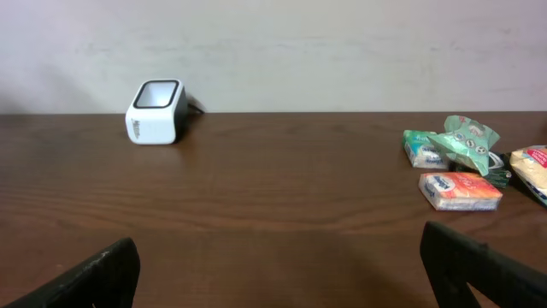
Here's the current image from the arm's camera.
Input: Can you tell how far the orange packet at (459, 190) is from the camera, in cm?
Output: 33.0 cm
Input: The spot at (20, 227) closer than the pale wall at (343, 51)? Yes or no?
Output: yes
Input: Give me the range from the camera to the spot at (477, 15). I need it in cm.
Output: 50.0 cm
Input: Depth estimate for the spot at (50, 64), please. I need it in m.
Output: 0.593 m
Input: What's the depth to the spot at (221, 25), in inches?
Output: 20.9 in
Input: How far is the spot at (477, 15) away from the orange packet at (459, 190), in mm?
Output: 371 mm
